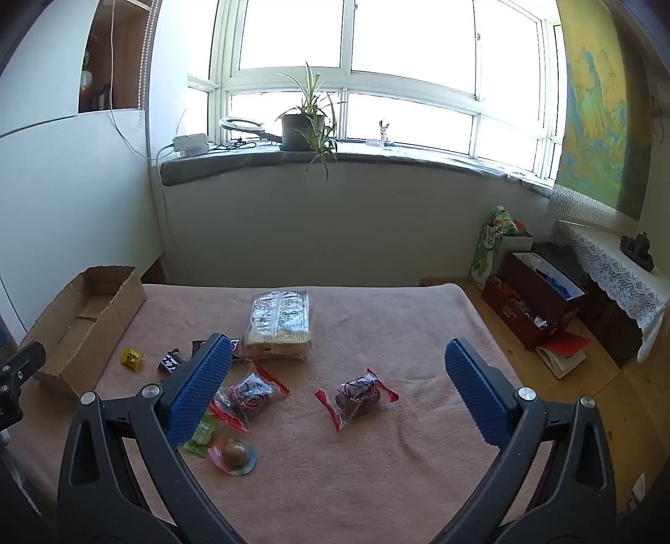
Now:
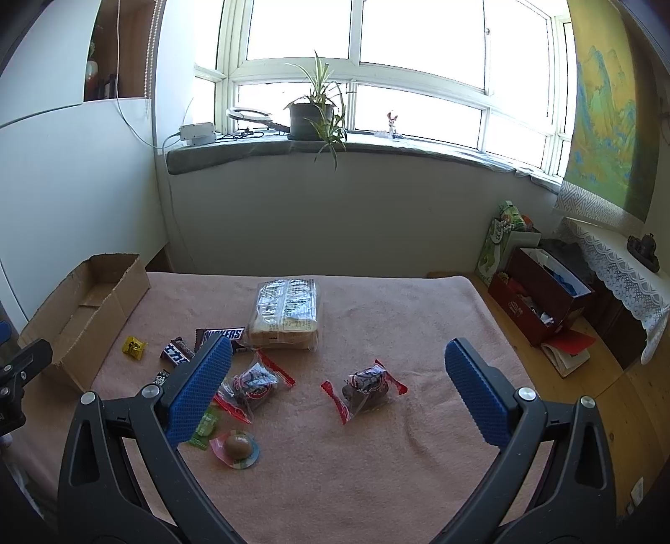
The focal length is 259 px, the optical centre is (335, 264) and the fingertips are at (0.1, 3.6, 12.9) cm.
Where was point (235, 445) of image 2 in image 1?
[233, 452]
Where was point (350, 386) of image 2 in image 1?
[342, 394]
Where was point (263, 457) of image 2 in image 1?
[260, 464]
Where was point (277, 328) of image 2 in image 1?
[270, 339]
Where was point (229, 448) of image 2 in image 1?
[227, 455]
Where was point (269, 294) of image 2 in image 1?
[262, 306]
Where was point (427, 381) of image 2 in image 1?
[419, 387]
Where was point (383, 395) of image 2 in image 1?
[376, 402]
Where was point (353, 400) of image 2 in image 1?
[346, 408]
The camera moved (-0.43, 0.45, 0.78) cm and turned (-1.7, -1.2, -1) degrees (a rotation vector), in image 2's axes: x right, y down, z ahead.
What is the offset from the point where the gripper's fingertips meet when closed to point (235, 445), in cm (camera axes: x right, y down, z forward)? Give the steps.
Same point in image 1: (233, 452)
Lens distortion: too large to triangulate
Depth by eye ≈ 17.7 cm
Right of the camera ≈ -9.0 cm
Down from the camera ≈ 16.2 cm
Offset = (right, down, depth) − fingertips = (-9.0, 16.2, 17.7) − (0.1, 3.6, 12.9) = (-9.1, 12.6, 4.8) cm
Between the fingers? no
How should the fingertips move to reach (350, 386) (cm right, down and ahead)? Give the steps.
Same point in image 1: (342, 394)
Lens distortion: small
Without the rotation = (342, 394) rotated by (1.7, 1.2, 1) degrees = (345, 385)
Parallax in x = 345 − 350 = -5 px, too small to triangulate
Depth by eye ≈ 23.1 cm
Right of the camera ≈ 1.4 cm
Down from the camera ≈ 11.8 cm
Offset = (right, down, depth) − fingertips = (1.4, 11.8, 23.1) − (0.1, 3.6, 12.9) = (1.3, 8.2, 10.2) cm
Between the fingers? no
